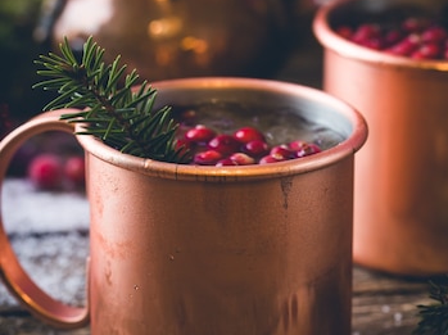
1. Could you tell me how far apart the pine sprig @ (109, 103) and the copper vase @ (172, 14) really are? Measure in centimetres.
18.5 cm
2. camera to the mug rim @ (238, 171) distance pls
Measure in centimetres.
Looks like 52.2 cm.
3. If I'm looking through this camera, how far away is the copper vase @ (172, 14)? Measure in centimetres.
I'd say 71.6 cm.
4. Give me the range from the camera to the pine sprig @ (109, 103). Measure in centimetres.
Close to 53.5 cm.
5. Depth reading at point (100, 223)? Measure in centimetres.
55.1 cm, roughly.
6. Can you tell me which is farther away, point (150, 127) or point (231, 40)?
Farther: point (231, 40)
